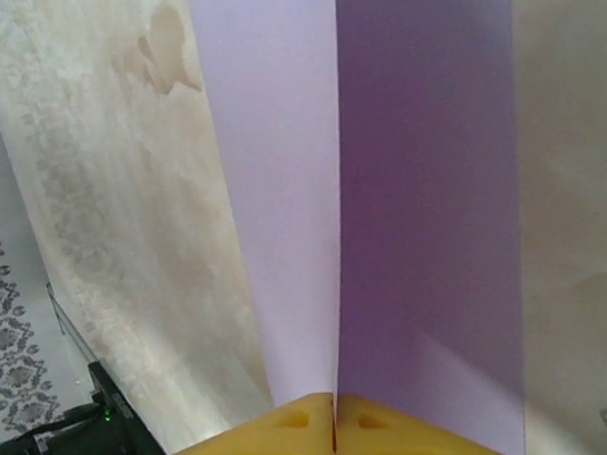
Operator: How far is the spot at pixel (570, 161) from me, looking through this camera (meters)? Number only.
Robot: 0.071
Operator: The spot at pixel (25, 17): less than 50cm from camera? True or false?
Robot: True
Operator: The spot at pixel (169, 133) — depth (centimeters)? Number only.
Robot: 18.8
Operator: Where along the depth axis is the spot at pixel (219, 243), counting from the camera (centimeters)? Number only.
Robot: 18.2
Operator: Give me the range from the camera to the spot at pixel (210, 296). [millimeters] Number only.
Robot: 206
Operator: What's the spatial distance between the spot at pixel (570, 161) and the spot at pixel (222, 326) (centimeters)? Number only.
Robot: 15.9
